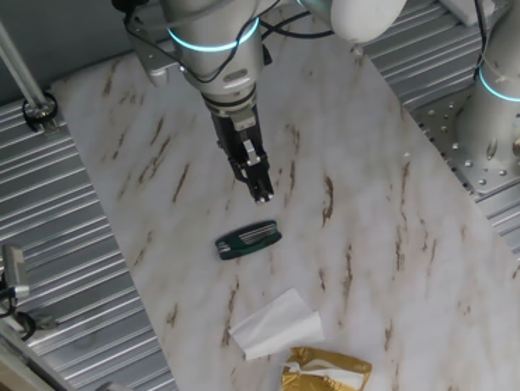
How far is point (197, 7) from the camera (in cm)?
64.4
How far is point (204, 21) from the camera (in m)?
0.660
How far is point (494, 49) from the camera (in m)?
1.042
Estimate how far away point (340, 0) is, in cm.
62.6
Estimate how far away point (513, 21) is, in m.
0.978
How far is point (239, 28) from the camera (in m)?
0.688
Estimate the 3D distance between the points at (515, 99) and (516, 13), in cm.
16.4
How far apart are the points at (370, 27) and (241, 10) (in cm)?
13.6
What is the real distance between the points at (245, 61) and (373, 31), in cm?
15.6
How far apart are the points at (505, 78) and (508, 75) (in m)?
0.008
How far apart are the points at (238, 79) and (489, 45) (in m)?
0.487
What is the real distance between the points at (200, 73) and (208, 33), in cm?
6.8
